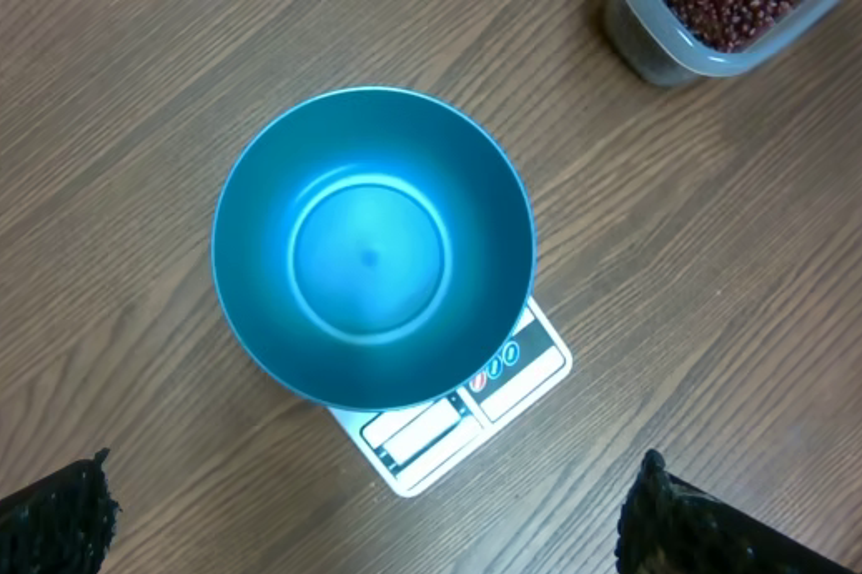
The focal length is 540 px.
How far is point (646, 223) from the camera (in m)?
0.39
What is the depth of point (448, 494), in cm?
37.9
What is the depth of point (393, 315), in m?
0.34
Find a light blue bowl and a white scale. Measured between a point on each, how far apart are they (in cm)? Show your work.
Light blue bowl: at (376, 238), depth ≈ 34.3 cm
White scale: at (416, 440), depth ≈ 36.2 cm
Difference in the image plane ≈ 13.5 cm
Depth difference = 36.2 − 34.3 = 1.9 cm
Straight-line distance = √(difference in the image plane² + depth difference²) = √(13.5² + 1.9²) = 13.6 cm
